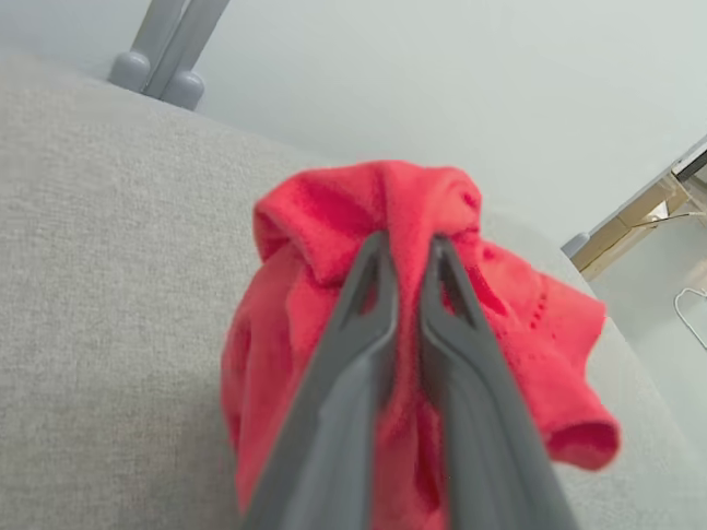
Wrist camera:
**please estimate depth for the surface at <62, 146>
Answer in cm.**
It's 31.8 cm away.

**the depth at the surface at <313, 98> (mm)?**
Somewhere near 762 mm.

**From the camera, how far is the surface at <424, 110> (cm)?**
It's 83.0 cm away.

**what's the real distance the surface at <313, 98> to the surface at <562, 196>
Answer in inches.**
About 24.2 in.

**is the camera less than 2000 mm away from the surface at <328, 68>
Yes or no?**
yes

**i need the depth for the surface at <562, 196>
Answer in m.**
1.102 m or so.

